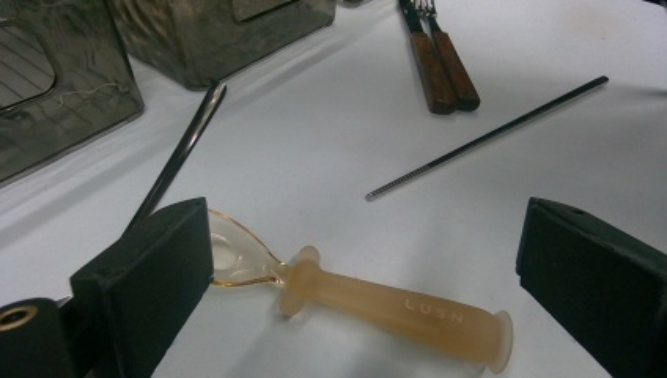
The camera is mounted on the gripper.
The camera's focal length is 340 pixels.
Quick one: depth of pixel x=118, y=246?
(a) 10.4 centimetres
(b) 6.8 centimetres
(b)
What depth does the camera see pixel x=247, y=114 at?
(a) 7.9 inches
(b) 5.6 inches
(a)
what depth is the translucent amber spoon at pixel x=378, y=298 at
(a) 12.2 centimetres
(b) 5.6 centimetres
(a)
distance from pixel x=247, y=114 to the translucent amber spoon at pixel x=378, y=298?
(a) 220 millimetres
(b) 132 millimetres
(b)
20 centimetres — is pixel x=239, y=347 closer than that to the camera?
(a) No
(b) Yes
(b)
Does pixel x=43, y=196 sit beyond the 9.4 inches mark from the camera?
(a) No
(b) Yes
(a)
